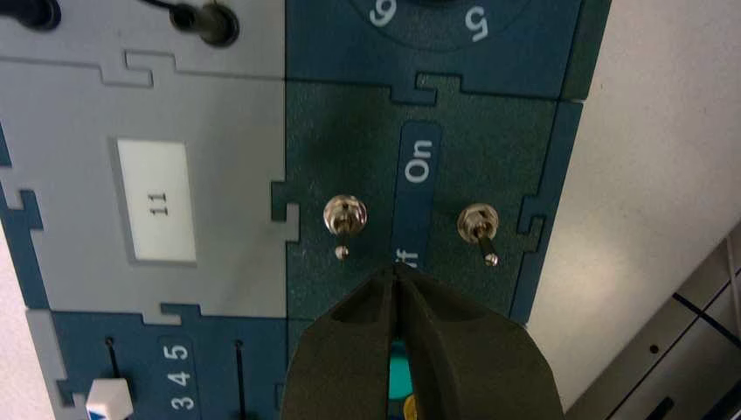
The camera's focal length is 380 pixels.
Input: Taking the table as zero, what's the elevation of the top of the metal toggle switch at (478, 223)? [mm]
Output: 111 millimetres
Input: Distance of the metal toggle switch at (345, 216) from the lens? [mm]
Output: 150 millimetres
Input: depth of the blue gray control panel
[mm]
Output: 147 millimetres
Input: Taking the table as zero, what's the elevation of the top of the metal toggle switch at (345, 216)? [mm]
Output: 92 millimetres
